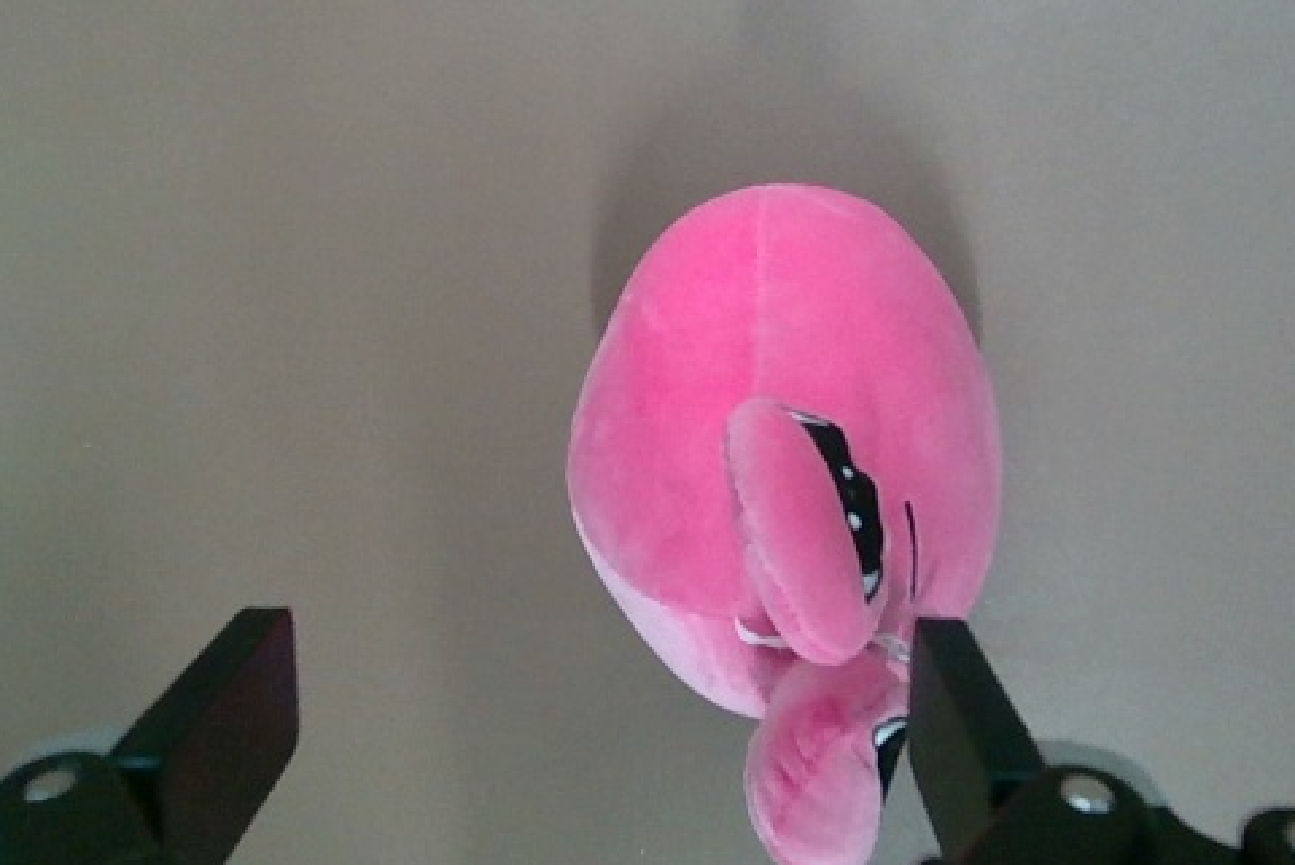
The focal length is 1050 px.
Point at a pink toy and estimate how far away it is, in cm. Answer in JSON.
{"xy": [784, 462], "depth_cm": 24.7}
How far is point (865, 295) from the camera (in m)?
0.324
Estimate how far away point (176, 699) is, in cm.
12.5
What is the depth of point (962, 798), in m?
0.122
